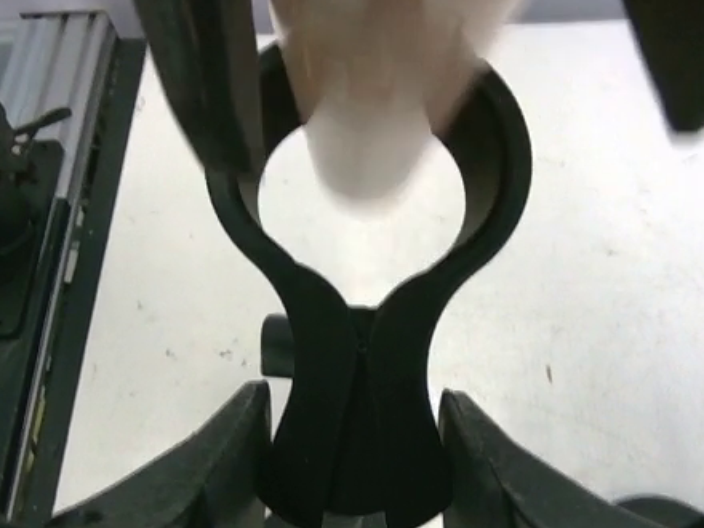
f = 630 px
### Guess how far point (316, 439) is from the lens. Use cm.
9.5 centimetres

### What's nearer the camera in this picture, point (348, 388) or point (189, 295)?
point (348, 388)

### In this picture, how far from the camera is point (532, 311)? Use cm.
46.8 centimetres

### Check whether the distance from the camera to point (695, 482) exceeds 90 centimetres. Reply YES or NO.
NO

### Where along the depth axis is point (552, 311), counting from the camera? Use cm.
46.7 centimetres

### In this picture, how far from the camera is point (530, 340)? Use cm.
45.6 centimetres

